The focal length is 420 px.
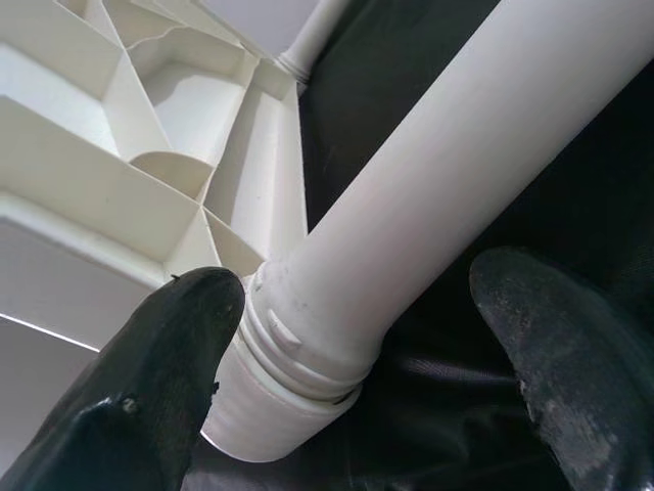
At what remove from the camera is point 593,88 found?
83 millimetres

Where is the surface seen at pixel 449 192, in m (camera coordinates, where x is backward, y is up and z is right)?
(-0.092, 0.011, 0.027)

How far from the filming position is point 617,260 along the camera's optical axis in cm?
9.3

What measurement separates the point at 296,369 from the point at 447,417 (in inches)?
1.72

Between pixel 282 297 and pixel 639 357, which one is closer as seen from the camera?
pixel 639 357

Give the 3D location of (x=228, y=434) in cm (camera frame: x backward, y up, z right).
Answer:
(-12.4, -5.8, -3.0)

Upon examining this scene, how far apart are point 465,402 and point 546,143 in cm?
6.8

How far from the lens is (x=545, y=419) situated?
0.073 meters

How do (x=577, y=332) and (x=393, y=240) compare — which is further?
(x=393, y=240)

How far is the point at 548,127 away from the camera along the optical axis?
0.086m

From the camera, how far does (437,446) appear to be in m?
0.113

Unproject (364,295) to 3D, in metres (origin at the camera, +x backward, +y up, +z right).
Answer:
(-0.103, -0.014, 0.009)

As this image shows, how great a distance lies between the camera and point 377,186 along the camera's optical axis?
99mm

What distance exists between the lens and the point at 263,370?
114mm

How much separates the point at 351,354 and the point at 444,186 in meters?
0.050

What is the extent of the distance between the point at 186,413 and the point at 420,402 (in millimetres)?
74

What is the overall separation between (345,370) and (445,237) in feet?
0.146

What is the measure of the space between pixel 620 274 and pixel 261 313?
3.42 inches

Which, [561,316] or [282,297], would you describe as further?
[282,297]

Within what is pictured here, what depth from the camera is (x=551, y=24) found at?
0.265 ft

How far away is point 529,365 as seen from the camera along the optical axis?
7.8 centimetres
